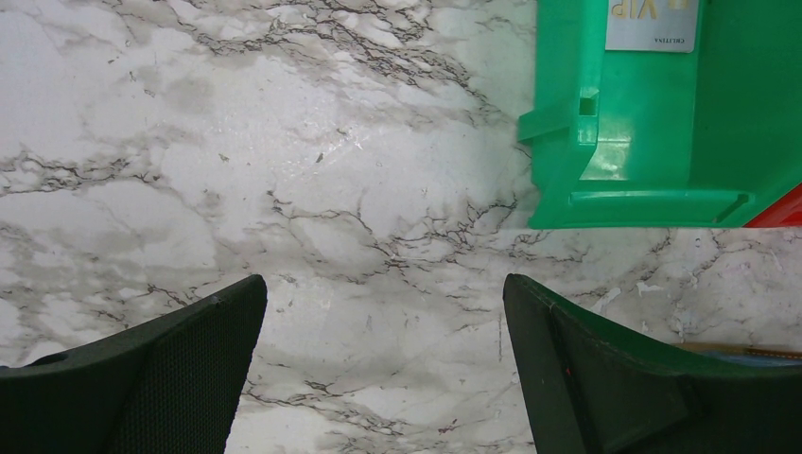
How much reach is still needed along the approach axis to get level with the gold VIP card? 16.0 cm.
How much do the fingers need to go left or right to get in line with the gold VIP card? Right 15.1 cm.
